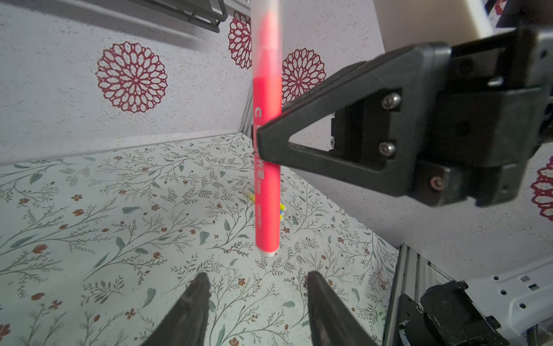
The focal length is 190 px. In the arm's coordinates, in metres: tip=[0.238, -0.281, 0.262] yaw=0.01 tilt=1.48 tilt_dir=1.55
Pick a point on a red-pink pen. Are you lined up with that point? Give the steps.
Red-pink pen: pixel (262, 15)
Where the gripper would land if it went straight down: below the image
Offset right in the image ≈ -0.029 m
Offset up in the image ≈ 0.059 m
Image right, in the arm's axes = (cos(yaw), sin(yaw)) = (cos(0.01), sin(0.01)) = (1.000, 0.010)
Image up, in the arm's axes = (-sin(yaw), cos(yaw)) = (-0.010, 1.000)
Move = offset right * image right + offset up * image up = -0.029 * (1.000, 0.010) + 0.059 * (-0.010, 1.000) = (-0.030, 0.059) m
Goal = tip + move = (0.238, -0.281) + (-0.030, 0.059) = (0.208, -0.222) m
Length of the move = sqrt((-0.030)^2 + 0.059^2) = 0.066 m
Lined up (within 0.02 m)? 0.066 >= 0.02, so no
